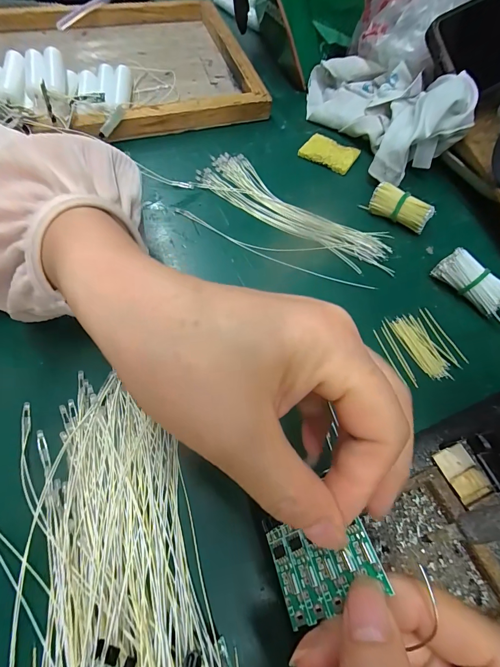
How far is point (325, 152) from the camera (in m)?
0.316
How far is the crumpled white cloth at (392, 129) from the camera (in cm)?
31.9
